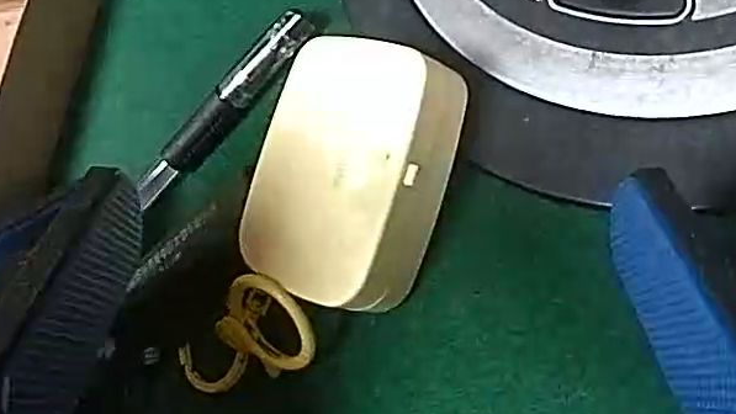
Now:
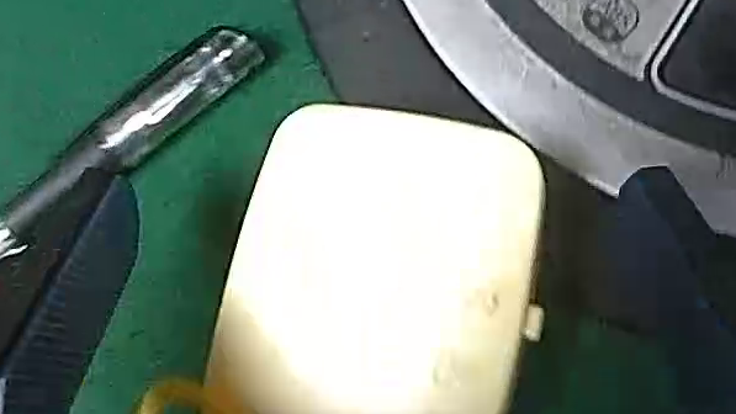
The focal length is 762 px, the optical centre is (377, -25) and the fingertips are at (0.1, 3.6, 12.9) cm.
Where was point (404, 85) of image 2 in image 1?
[397, 29]
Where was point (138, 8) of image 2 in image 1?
[252, 10]
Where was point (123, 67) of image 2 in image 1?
[240, 49]
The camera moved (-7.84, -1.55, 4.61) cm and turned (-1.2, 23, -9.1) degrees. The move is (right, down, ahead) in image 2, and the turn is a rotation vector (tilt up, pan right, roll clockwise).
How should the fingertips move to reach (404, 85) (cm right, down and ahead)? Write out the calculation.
Match in image 1: (397, 29)
Lens distortion: small
Corrected for the turn = (397, 29) rotated by (1.2, -23, 9.1) degrees = (70, -7)
Parallax in x = 70 - 404 = -334 px
Pixels from centre = 70 - 377 = -307 px
Depth = (focal length * move right - pixels from centre * move ahead) / parallax = (762 * (-7.84) - (-307) * 4.61) / (-334) = (-5974.08 - (-1415.27)) / (-334) = -4558.81 / (-334) = 13.6 cm
Right of the camera = (x - centre x) * depth / focal length = (404 - 377) * 13.6 / 762 = 0.5 cm
Down from the camera = (y - centre y) * depth / focal length = (85 - (-25)) * 13.6 / 762 = 2.0 cm
From the fingertips = (right, down, depth) - fingertips = (0.5, 2.0, 13.6) - (0.1, 3.6, 12.9) = (0.4, -1.6, 0.7) cm
If I closed now, would that point be between the fingertips? maybe
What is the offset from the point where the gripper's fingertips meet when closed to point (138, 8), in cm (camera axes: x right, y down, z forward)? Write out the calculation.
Match in image 1: (252, 10)
Lens distortion: small
Corrected for the turn = (252, 10) rotated by (1.2, -23, 9.1) degrees = (-107, -53)
Parallax in x = -107 - 138 = -245 px
Pixels from centre = -107 - 377 = -484 px
Depth = (focal length * move right - pixels from centre * move ahead) / parallax = (762 * (-7.84) - (-484) * 4.61) / (-245) = (-5974.08 - (-2231.24)) / (-245) = -3742.84 / (-245) = 15.3 cm
Right of the camera ~ -5.0 cm
Down from the camera ~ 0.7 cm
From the fingertips = (right, down, depth) - fingertips = (-5.0, 0.7, 15.3) - (0.1, 3.6, 12.9) = (-5.1, -2.9, 2.4) cm
If I closed now, would that point be between the fingertips? no
